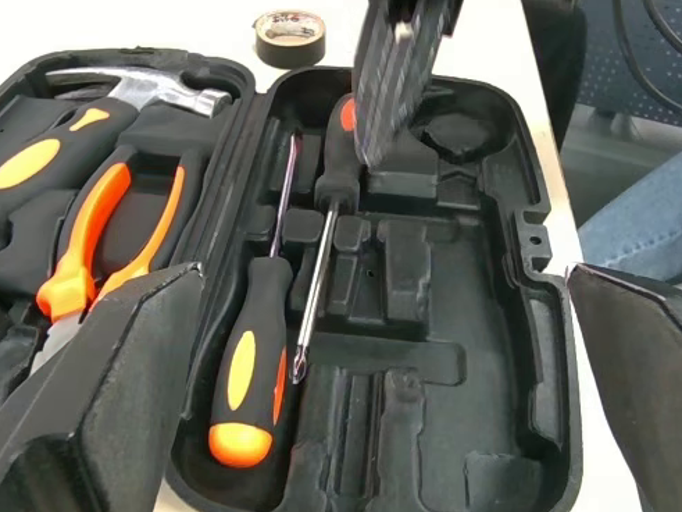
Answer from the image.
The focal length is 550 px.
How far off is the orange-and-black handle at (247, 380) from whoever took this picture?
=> 19.5 cm
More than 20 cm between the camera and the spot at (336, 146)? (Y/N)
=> Y
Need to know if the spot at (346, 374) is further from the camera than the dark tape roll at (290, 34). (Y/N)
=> N
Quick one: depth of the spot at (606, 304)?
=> 9.0 cm
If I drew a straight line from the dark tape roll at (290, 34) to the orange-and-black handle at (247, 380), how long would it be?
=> 26.7 cm
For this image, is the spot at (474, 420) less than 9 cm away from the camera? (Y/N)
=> N
